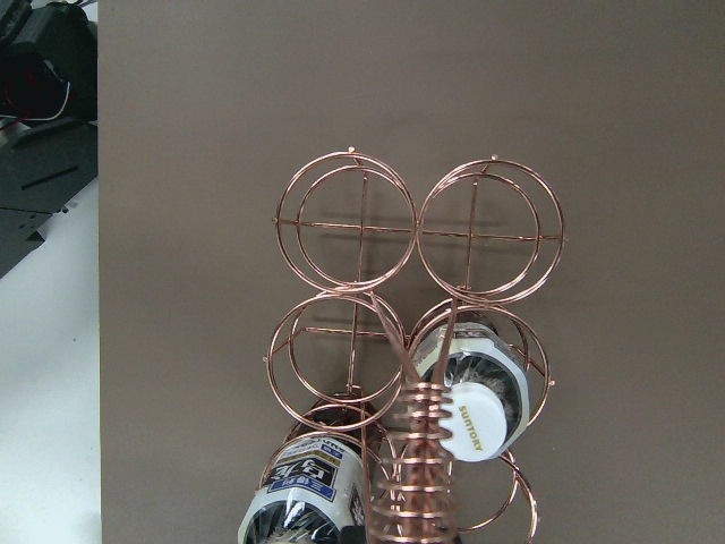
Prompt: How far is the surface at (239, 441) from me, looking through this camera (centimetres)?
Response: Approx. 45.9 centimetres

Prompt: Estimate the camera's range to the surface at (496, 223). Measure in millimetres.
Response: Approx. 438 millimetres

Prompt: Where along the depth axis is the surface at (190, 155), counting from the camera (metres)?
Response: Approx. 0.452 metres

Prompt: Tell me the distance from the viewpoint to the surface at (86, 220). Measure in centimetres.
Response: Approx. 56.2 centimetres

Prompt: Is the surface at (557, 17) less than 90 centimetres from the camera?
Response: Yes

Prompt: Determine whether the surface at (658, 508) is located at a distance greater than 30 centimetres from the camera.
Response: Yes

